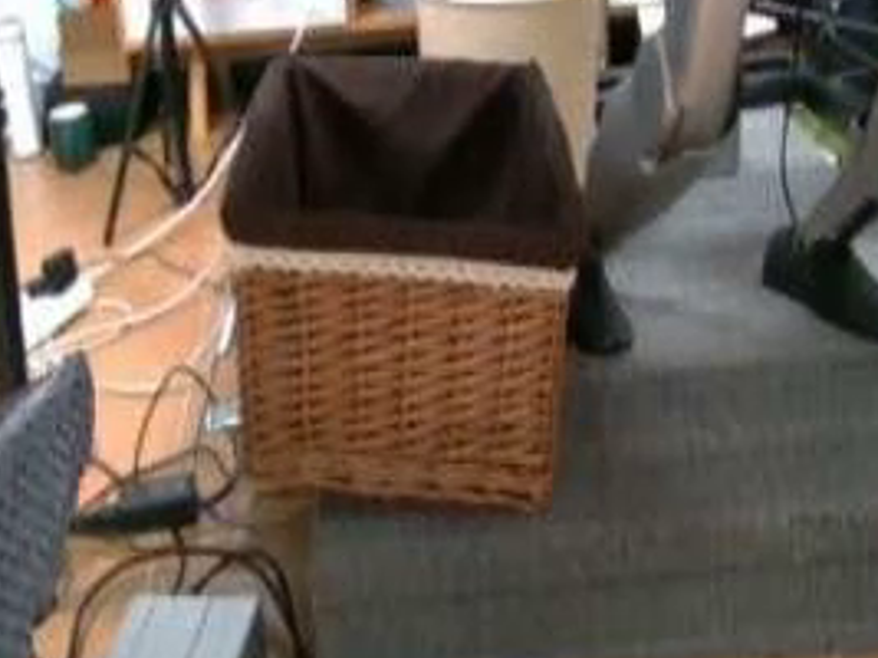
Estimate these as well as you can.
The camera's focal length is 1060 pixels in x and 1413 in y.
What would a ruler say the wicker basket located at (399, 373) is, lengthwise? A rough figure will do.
0.29 m
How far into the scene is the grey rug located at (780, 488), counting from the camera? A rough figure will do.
1.00 m
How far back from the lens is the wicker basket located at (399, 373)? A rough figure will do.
0.95 m
